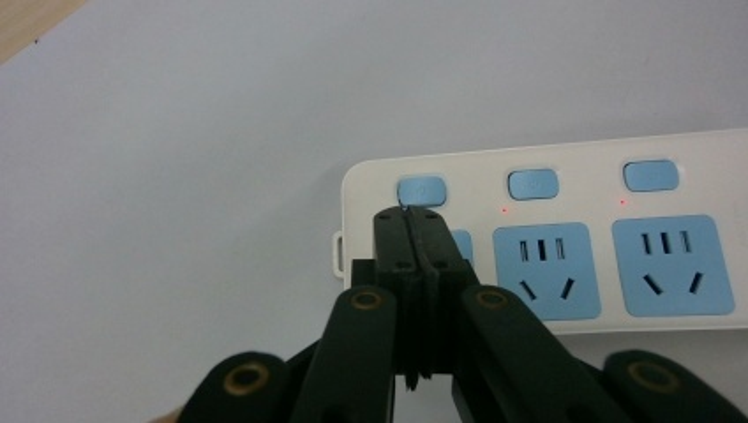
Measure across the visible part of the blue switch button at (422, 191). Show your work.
Physical size: about 1.9 cm
Edge pixels: (397, 191), (445, 191)
Size in pixels = 445 - 397 = 48 px
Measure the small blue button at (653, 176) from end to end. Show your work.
Physical size: about 1.9 cm
Edge pixels: (625, 176), (678, 176)
Size in pixels = 678 - 625 = 53 px
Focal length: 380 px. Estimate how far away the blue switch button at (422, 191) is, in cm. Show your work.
Depth = focal length * physical size / size in pixels = 380 * 1.9 / 48 = 15.0 cm
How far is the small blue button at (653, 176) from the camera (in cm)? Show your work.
Depth = focal length * physical size / size in pixels = 380 * 1.9 / 53 = 13.6 cm
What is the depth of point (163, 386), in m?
0.178
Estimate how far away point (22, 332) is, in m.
0.193
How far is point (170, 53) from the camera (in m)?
0.218
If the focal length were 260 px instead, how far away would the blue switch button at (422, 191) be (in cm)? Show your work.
Depth = focal length * physical size / size in pixels = 260 * 1.9 / 48 = 10.3 cm
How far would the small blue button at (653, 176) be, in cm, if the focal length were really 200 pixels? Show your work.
Depth = focal length * physical size / size in pixels = 200 * 1.9 / 53 = 7.2 cm
